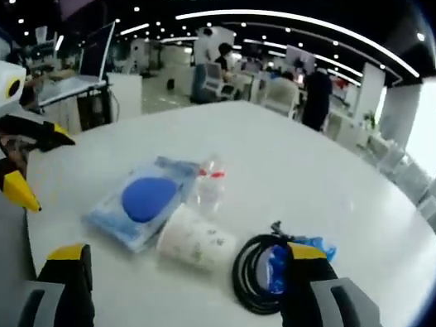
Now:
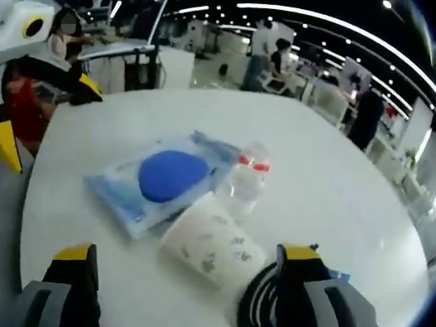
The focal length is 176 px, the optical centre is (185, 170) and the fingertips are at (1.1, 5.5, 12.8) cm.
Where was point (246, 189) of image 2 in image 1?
[209, 195]
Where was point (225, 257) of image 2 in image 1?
[207, 246]
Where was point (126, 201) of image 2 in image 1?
[120, 226]
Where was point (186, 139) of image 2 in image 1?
[153, 165]
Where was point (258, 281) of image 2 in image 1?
[241, 257]
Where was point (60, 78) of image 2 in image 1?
[37, 131]
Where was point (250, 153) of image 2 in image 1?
[207, 165]
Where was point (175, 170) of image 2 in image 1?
[151, 193]
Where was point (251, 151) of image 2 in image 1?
[208, 163]
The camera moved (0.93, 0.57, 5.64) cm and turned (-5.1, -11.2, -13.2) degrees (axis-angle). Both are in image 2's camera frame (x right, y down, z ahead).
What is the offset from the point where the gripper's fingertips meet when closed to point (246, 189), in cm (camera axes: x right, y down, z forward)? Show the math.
Same point in image 1: (209, 195)
Lens distortion: small
With the camera's turn undone = (209, 195) rotated by (5.1, 11.2, 13.2) degrees = (240, 189)
Shift in x = 240 - 246 = -6 px, too small to triangulate
Depth ≈ 19.1 cm
Right of the camera ≈ 6.9 cm
Down from the camera ≈ 2.2 cm
From the fingertips = (right, down, depth) - fingertips = (6.9, 2.2, 19.1) - (1.1, 5.5, 12.8) = (5.8, -3.3, 6.3) cm
Between the fingers? no
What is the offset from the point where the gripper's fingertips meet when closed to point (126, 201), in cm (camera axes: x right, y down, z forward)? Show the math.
Same point in image 1: (120, 226)
Lens distortion: too large to triangulate
Depth ≈ 17.9 cm
Right of the camera ≈ -6.3 cm
Down from the camera ≈ 3.3 cm
From the fingertips = (right, down, depth) - fingertips = (-6.3, 3.3, 17.9) - (1.1, 5.5, 12.8) = (-7.4, -2.2, 5.1) cm
Between the fingers? no
